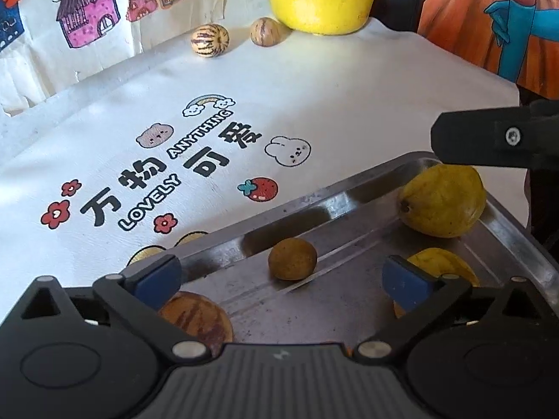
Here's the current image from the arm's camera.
Input: If a robot asked for the item further right, in the camera's view, chose wrongly, which did it take, the small round brown fruit located at (x=294, y=255) or the striped fruit located at (x=209, y=38)?
Output: the striped fruit
Input: If the striped fruit located at (x=209, y=38) rolls and bumps the small round brown fruit located at (x=294, y=255), does the small round brown fruit located at (x=294, y=255) get pushed right or left as the camera sees it?
Output: right
Input: Would the lens need a longer focus distance for the small round brown fruit located at (x=294, y=255) than for the striped fruit located at (x=209, y=38)?
Output: no
Input: Suppose the image is cut in two down the middle and only the right piece is saved. Is the big yellow fruit located at (x=441, y=202) in the saved piece?
Output: yes
